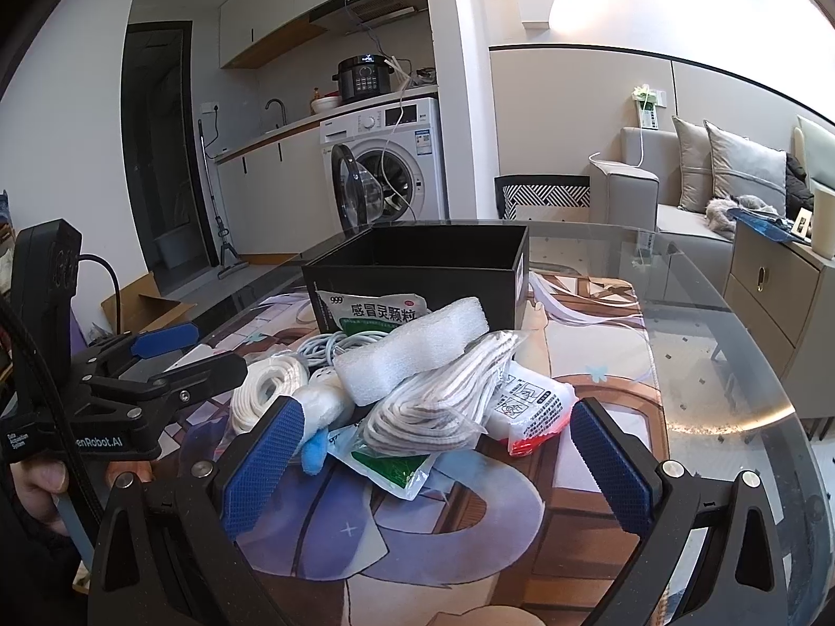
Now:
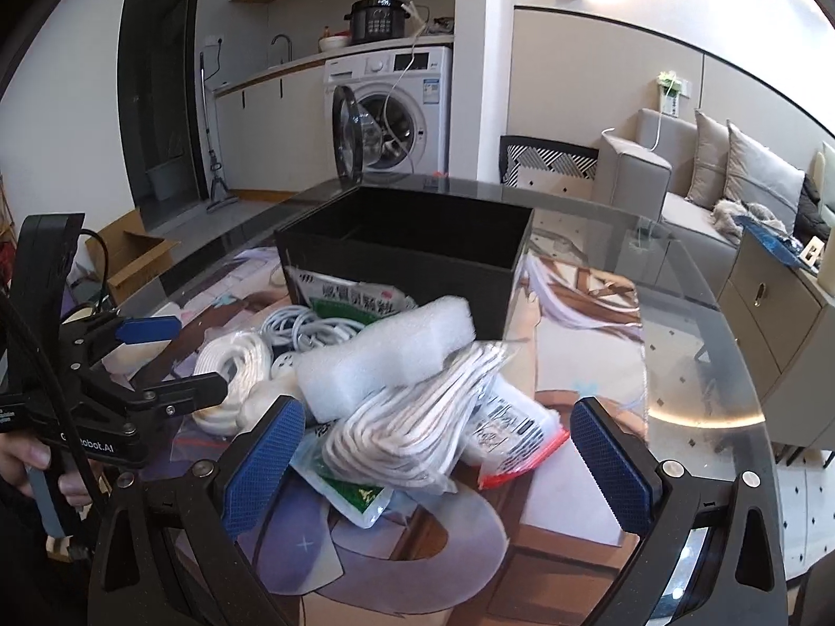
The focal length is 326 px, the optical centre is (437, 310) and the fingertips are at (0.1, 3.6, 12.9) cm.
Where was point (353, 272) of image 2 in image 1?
[377, 290]
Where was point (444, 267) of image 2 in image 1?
[455, 274]
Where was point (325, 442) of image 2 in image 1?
[367, 423]
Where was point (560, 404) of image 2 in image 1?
[573, 384]
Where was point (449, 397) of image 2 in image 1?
[471, 368]
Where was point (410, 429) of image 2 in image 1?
[441, 393]
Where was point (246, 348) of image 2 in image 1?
[284, 368]
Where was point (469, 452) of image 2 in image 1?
[496, 420]
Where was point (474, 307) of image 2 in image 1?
[484, 305]
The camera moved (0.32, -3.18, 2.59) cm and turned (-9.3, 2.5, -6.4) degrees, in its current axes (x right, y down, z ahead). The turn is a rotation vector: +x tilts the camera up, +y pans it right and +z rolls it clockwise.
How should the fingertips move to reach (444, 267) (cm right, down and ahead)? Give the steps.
In image 1: (455, 274)
Lens distortion: small
With the camera's turn undone = (455, 274) rotated by (9.3, -2.5, 6.4) degrees = (448, 221)
Disparity in y = 221 − 267 = -46 px
Pixels from centre = 221 − 310 = -89 px
Depth = (focal length × move down − pixels from centre × move ahead) / disparity = (326 × (-3.18) − (-89) × 2.59) / (-46) = (-1036.68 − (-230.51)) / (-46) = -806.17 / (-46) = 17.5 cm
Right of the camera = (x − centre x) × depth / focal length = (444 − 437) × 17.5 / 326 = 0.4 cm
Down from the camera = (y − centre y) × depth / focal length = (267 − 310) × 17.5 / 326 = -2.3 cm
Offset = (right, down, depth) − fingertips = (0.4, -2.3, 17.5) − (0.1, 3.6, 12.9) = (0.3, -5.9, 4.6) cm
If I closed now, would that point be between the fingertips? no
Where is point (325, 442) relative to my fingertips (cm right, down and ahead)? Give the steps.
In image 1: (367, 423)
Lens distortion: too large to triangulate
Depth by eye ≈ 12.8 cm
Right of the camera ≈ -4.9 cm
Down from the camera ≈ 5.8 cm
Offset = (right, down, depth) − fingertips = (-4.9, 5.8, 12.8) − (0.1, 3.6, 12.9) = (-5.0, 2.2, -0.1) cm
If I closed now, would that point be between the fingertips? no
